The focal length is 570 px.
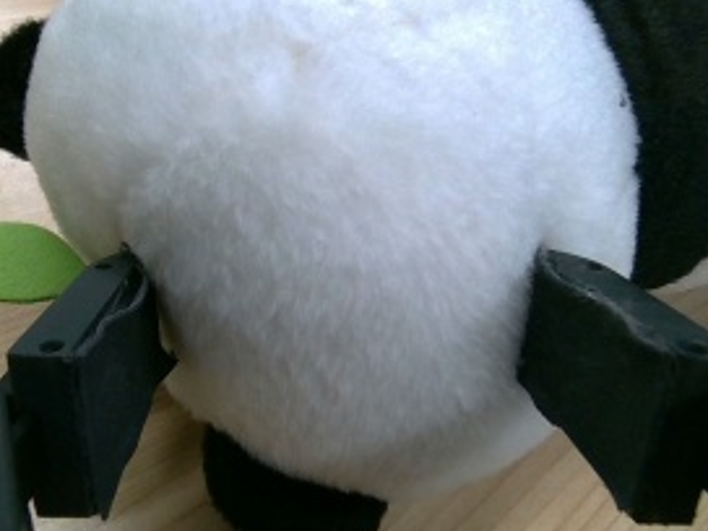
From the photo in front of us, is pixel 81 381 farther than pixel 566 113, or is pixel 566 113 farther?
pixel 566 113

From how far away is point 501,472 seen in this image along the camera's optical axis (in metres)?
0.160

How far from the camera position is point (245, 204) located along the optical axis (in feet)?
0.253

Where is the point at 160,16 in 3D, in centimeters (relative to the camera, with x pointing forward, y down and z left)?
(8.1, -3.7, 2.9)

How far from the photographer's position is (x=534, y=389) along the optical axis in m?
0.087

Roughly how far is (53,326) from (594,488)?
15.4 cm

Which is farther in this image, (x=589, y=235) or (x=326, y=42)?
(x=589, y=235)

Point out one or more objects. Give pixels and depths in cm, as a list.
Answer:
- green felt leaf (1, 256): 15.4 cm

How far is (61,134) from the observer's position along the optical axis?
8.8cm

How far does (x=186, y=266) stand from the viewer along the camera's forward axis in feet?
0.269

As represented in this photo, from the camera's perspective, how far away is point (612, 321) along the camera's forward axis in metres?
0.072

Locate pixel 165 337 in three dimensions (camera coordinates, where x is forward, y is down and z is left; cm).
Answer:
(9.1, 1.2, 3.1)

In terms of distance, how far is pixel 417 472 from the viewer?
0.091 meters

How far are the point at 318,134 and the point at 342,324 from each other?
0.026 m

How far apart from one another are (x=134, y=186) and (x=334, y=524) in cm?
6.4

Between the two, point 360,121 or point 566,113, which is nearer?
point 360,121

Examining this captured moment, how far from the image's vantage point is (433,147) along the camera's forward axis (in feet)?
0.263

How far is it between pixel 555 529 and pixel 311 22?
140 mm
